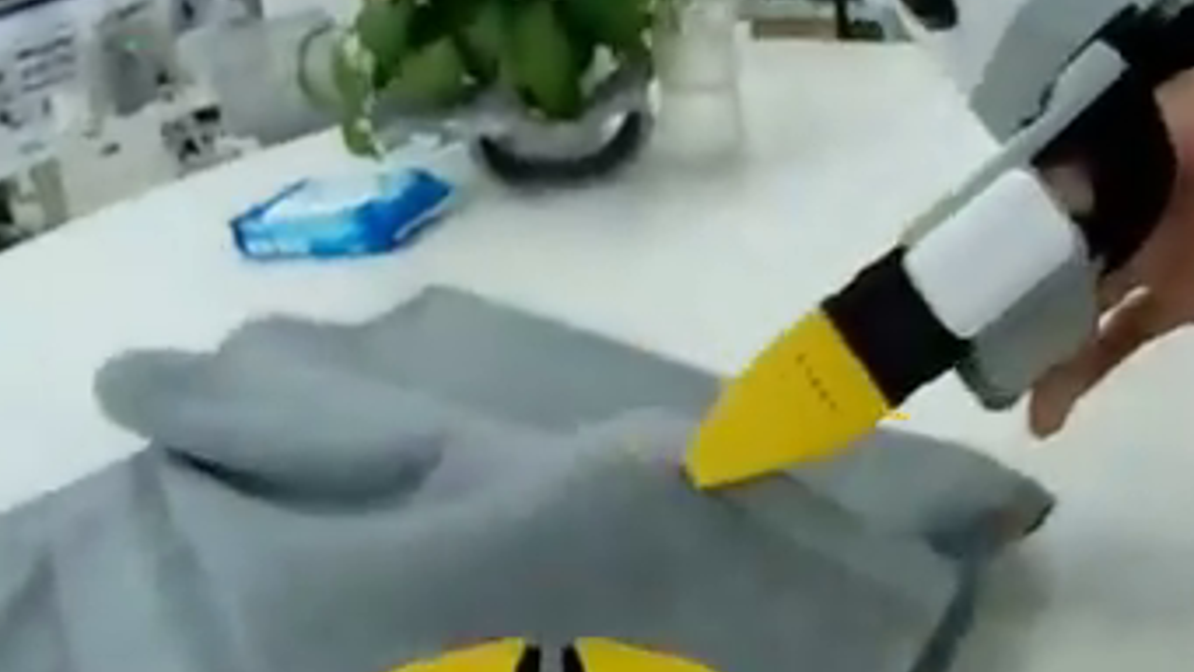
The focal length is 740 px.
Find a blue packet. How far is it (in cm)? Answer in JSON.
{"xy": [358, 215], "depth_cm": 53.4}
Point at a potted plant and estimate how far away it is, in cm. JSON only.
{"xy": [516, 40], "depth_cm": 51.8}
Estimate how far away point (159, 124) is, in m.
2.436
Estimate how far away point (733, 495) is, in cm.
15.4
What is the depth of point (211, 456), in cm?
27.1
